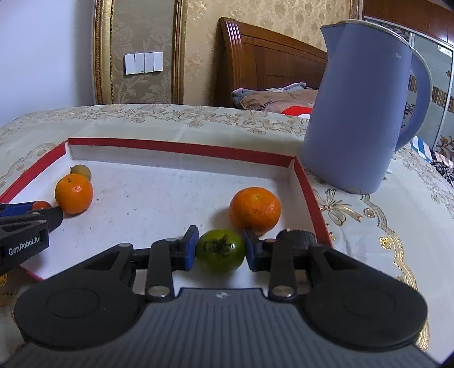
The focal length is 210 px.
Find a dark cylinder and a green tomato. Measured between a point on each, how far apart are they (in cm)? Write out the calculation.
Dark cylinder: at (296, 236), depth ≈ 14.6 cm
Green tomato: at (220, 250), depth ≈ 11.9 cm
Offset across the image ≈ 5.6 cm
Depth offset = 14.6 − 11.9 = 2.7 cm
Straight-line distance = √(offset across the image² + depth offset²) = √(5.6² + 2.7²) = 6.2 cm
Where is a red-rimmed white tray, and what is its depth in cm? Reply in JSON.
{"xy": [182, 149], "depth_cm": 25.4}
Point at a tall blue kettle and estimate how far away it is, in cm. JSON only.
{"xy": [360, 113], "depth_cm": 21.7}
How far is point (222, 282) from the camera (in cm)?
14.6
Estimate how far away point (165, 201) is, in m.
0.215
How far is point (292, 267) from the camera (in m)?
0.070
